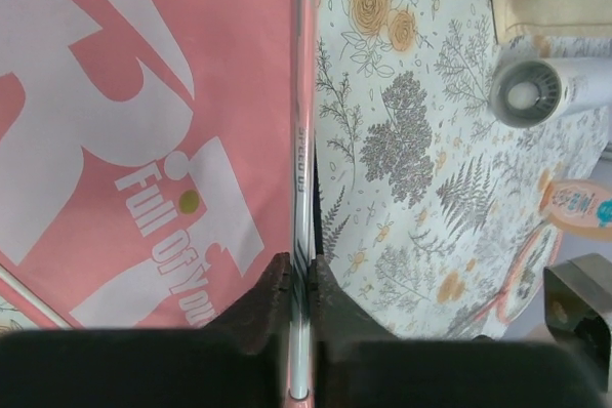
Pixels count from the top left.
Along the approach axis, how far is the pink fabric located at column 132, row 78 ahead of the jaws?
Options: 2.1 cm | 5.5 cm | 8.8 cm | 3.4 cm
5.5 cm
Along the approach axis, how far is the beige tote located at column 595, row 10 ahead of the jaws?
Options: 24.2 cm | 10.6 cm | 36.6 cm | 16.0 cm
24.2 cm
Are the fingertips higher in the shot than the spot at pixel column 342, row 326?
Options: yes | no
yes
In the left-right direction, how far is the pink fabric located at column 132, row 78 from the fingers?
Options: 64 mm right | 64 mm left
64 mm left
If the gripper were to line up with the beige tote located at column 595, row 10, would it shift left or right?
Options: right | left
right
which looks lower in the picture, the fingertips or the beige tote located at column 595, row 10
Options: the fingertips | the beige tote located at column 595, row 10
the fingertips
